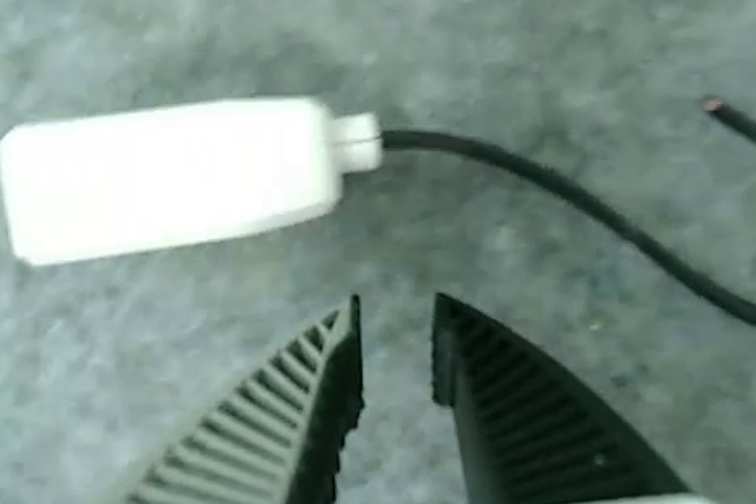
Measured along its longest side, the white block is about 5.9 centimetres.
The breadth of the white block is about 2.1 centimetres.
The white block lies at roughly 11.3 centimetres from the camera.
